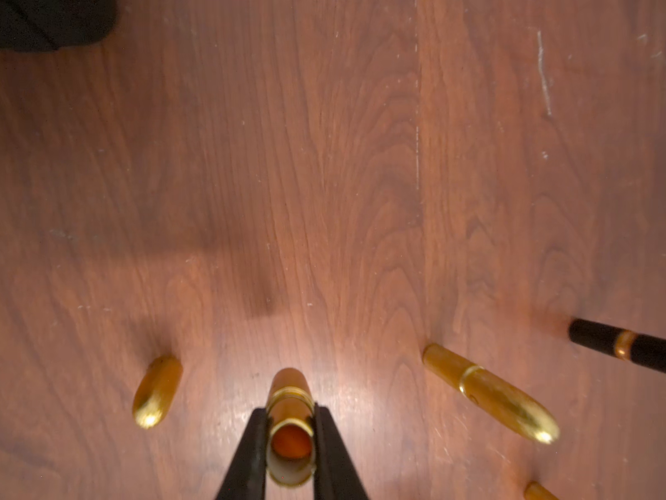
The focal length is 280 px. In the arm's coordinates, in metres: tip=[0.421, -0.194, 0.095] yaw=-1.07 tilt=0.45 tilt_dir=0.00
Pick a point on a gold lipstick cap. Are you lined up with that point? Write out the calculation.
Gold lipstick cap: pixel (496, 396)
Where the gripper would land: (292, 416)
Offset right in the image ≈ 0.114 m
Offset up in the image ≈ -0.021 m (measured in the arm's xy plane; from this camera angle, the point appears above the landing spot)
Image right, in the arm's axes = (cos(yaw), sin(yaw)) = (cos(-1.07), sin(-1.07)) = (0.480, -0.877)
Image up, in the arm's axes = (-sin(yaw), cos(yaw)) = (0.877, 0.480)
Move = offset right · image right + offset up · image up = 0.114 · (0.480, -0.877) + (-0.021) · (0.877, 0.480) = (0.036, -0.110) m
Goal = tip + move = (0.421, -0.194) + (0.036, -0.110) = (0.457, -0.304) m
Length of the move = √(0.036² + (-0.110)²) = 0.116 m
Lined up (within 0.02 m)? 0.116 ≥ 0.02, so no
